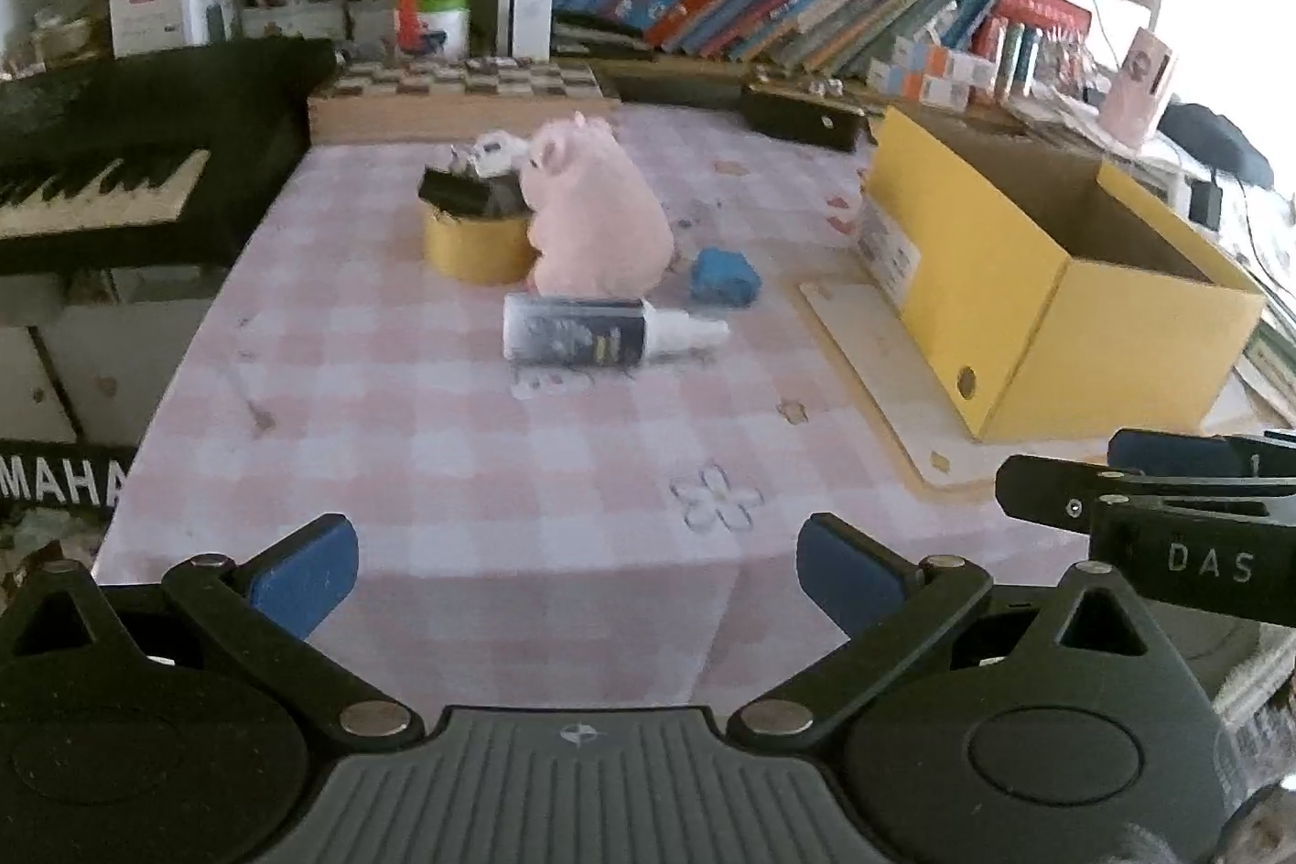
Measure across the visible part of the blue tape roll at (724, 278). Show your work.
Actual span ≈ 4.5 cm
Edge pixels: (689, 273), (761, 283)
Apparent span = sqrt((761 - 689)^2 + (283 - 273)^2) = 73 px
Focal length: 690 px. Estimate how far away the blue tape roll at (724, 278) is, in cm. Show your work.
Distance from the camera = focal length * actual span / apparent span = 690 * 4.5 / 73 = 42.5 cm
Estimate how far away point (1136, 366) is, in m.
0.298
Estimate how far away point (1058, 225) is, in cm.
47.6
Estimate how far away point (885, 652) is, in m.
0.068
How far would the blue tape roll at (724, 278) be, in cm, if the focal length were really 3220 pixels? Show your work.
Distance from the camera = focal length * actual span / apparent span = 3220 * 4.5 / 73 = 198.5 cm
